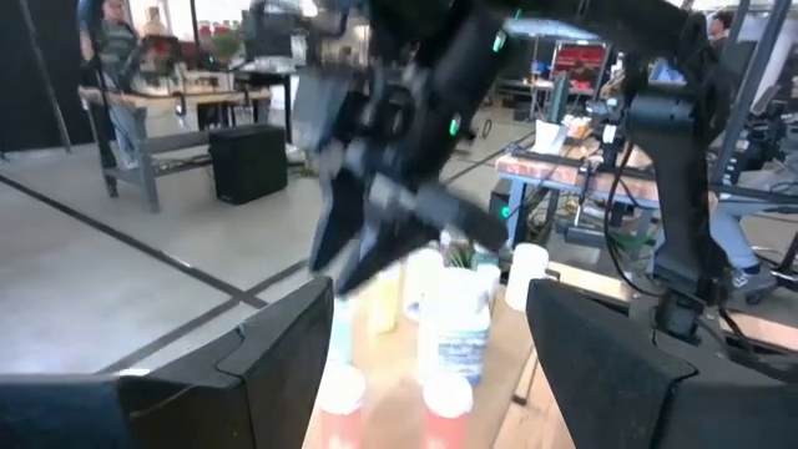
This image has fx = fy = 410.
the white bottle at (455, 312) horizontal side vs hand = right
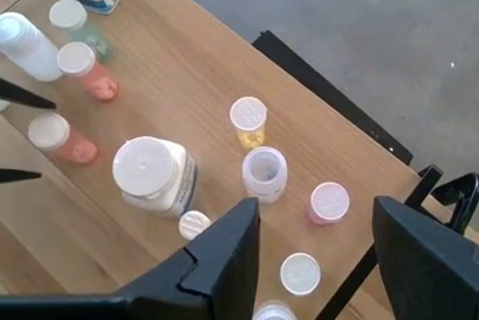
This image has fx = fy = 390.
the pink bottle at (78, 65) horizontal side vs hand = left
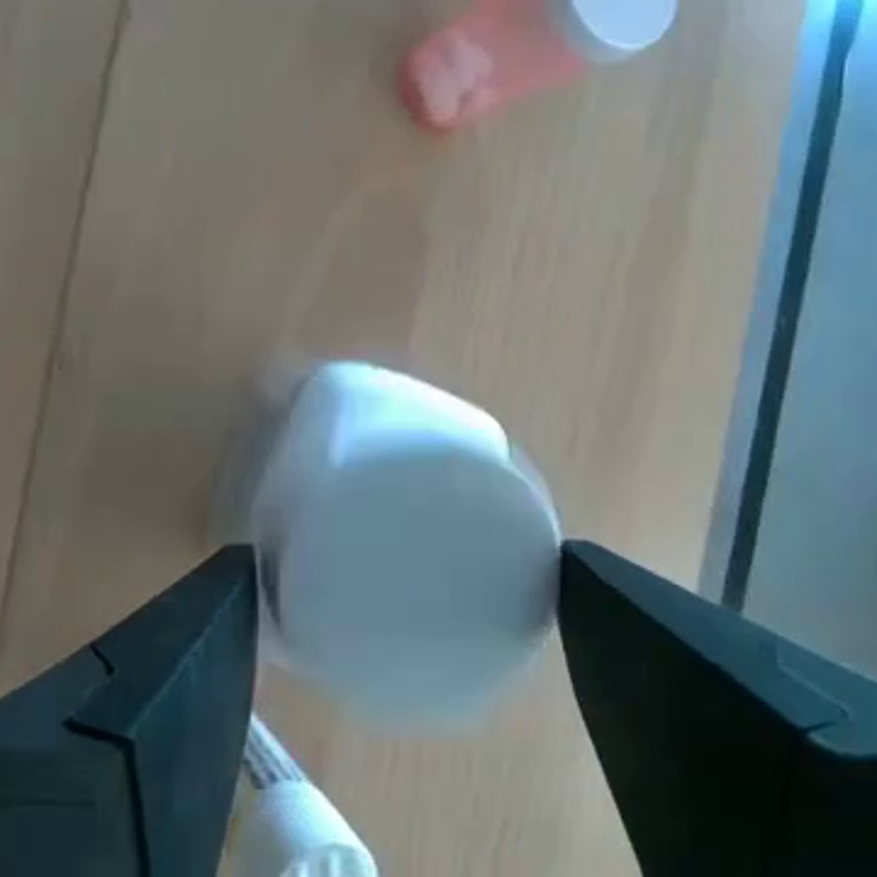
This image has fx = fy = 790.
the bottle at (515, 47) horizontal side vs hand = right
